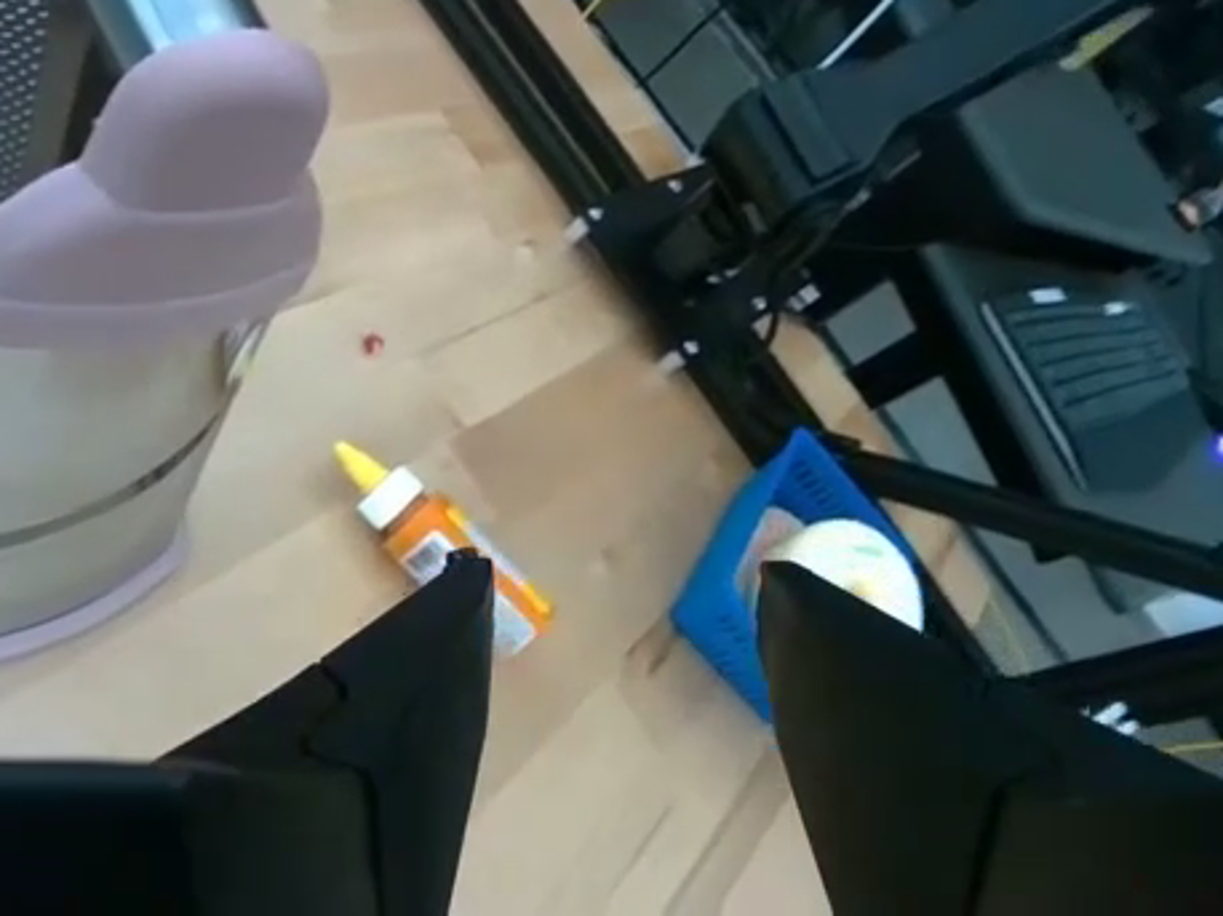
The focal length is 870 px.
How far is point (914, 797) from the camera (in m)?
0.069
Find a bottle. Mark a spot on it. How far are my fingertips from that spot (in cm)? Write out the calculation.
Where the fingertips would meet: pixel (622, 595), depth: about 11.0 cm
Bottle: pixel (423, 530), depth: about 37.6 cm
Ahead = object depth - fingertip depth = 37.6 - 11.0 = 26.6 cm
Right of the fingertips: about -6.1 cm
Down from the fingertips: about 1.8 cm
Straight-line distance = sqrt(ahead^2 + right^2 + down^2) = sqrt(26.6^2 + (-6.1)^2 + 1.8^2) = 27.3 cm
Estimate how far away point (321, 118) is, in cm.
14.7
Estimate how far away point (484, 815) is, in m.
0.366
